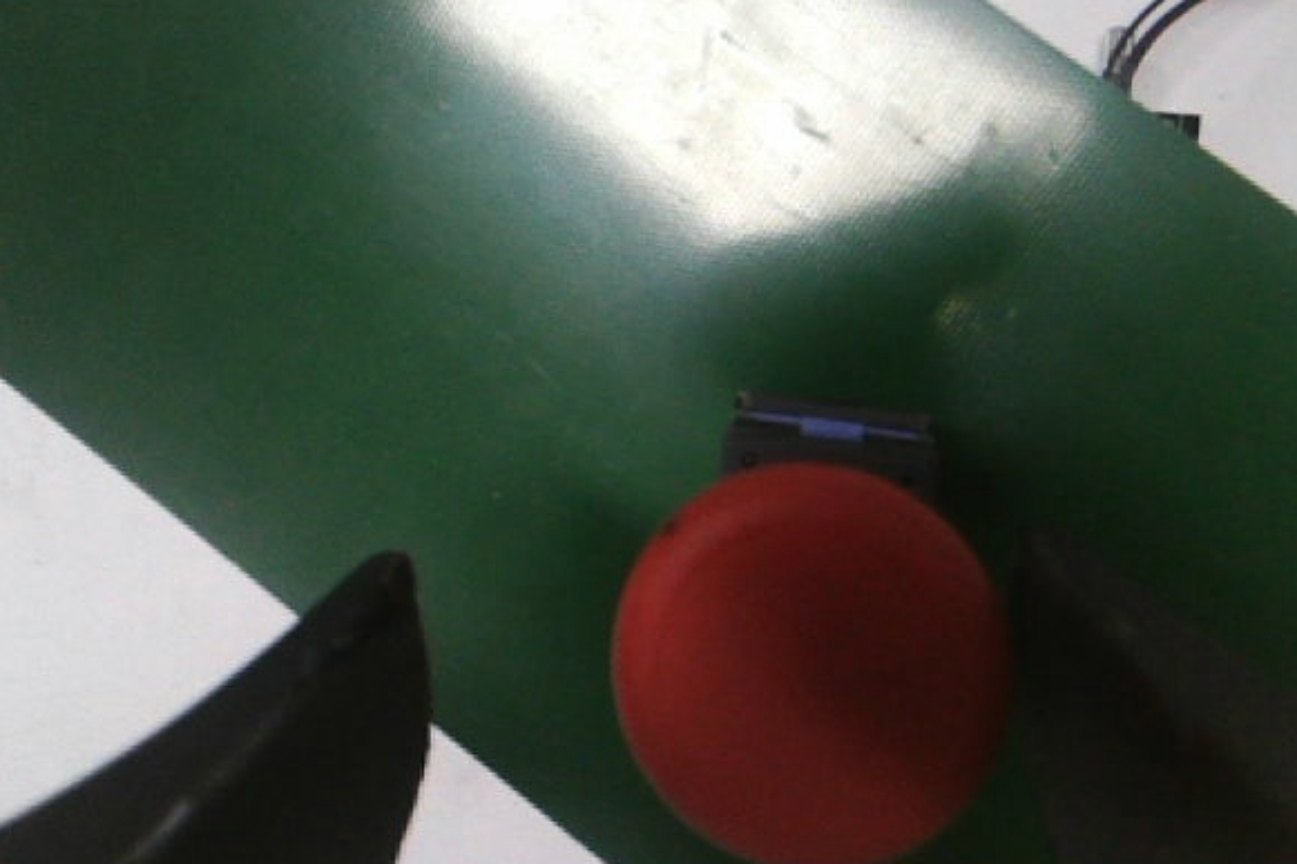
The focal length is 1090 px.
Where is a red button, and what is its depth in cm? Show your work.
Pixel: (811, 670)
Endpoints: (612, 668), (1007, 668)
Span in the image = 1007 − 612 = 395 px
Actual span ≈ 4.0 cm
Distance = focal length × actual span ÷ span in the image = 1090 × 4.0 ÷ 395 = 11.0 cm
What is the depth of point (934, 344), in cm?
16.3
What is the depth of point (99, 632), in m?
0.251
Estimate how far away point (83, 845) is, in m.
0.067
